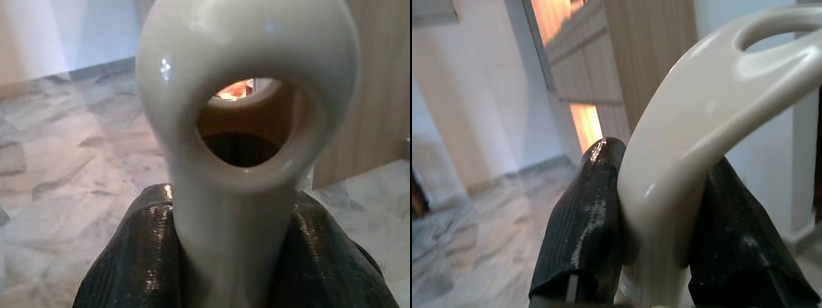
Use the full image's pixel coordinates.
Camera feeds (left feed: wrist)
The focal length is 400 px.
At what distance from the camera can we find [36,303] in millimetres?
1063

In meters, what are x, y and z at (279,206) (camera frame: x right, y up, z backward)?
(0.012, -0.008, -0.064)

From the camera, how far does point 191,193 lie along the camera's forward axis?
0.062 metres

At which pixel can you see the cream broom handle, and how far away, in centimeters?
(243, 144), 7.0 centimeters

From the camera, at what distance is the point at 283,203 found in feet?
0.210

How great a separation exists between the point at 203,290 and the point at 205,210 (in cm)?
2.1

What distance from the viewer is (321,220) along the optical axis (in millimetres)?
77

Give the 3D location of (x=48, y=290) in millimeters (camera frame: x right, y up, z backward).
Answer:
(-437, -383, -1102)

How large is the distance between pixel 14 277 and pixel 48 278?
0.355ft

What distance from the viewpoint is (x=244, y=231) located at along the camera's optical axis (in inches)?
2.54

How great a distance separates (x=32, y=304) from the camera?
106.4cm

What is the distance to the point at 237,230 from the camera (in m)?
0.064

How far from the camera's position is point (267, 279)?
76 mm
